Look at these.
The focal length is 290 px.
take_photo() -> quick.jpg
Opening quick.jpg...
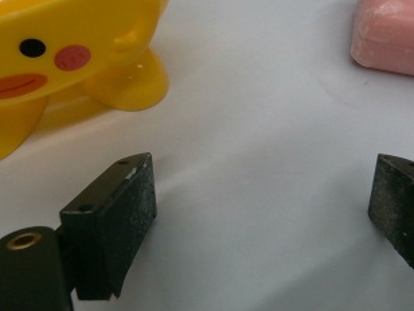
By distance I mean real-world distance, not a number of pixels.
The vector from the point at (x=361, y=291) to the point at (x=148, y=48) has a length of 12 cm.
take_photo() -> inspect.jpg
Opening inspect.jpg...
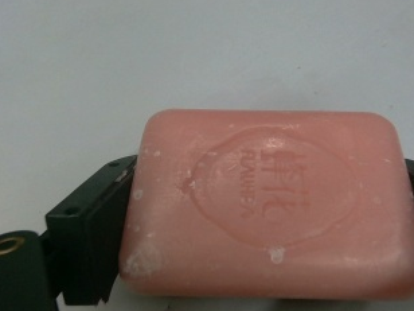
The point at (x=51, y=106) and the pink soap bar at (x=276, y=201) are 11 cm apart.
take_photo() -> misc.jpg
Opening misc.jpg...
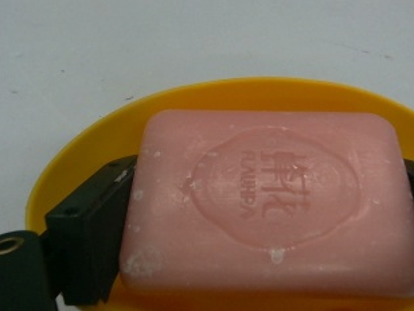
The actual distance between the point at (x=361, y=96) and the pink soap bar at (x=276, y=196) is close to 4 cm.
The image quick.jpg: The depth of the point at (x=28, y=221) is 11 cm.
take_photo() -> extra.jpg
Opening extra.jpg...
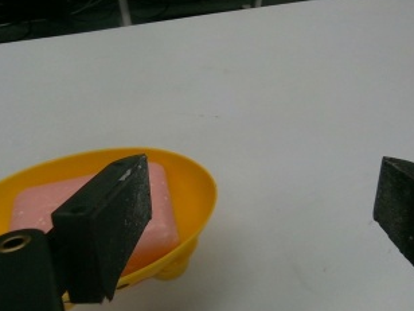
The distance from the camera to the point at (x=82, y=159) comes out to 17 cm.
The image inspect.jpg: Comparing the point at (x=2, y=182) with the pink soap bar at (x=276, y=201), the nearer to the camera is the pink soap bar at (x=276, y=201).
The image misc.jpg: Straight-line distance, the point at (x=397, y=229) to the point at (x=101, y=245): 7 cm.
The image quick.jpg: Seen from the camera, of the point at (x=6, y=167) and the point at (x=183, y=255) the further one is the point at (x=6, y=167).
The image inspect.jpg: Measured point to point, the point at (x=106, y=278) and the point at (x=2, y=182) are 7 cm apart.
